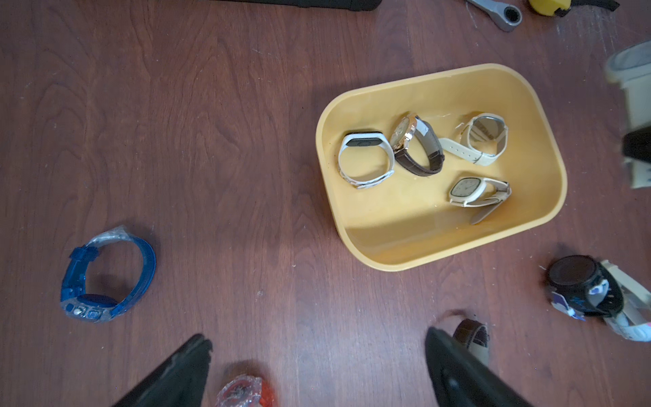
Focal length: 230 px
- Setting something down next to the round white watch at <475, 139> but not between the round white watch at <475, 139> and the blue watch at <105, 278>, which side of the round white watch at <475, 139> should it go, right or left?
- Right.
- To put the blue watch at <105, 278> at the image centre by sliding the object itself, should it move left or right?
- Right.
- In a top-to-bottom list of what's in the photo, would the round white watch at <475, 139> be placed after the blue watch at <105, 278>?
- No.
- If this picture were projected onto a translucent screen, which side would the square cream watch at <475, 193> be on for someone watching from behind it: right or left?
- Left.
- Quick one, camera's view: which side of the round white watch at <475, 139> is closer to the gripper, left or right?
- Left.
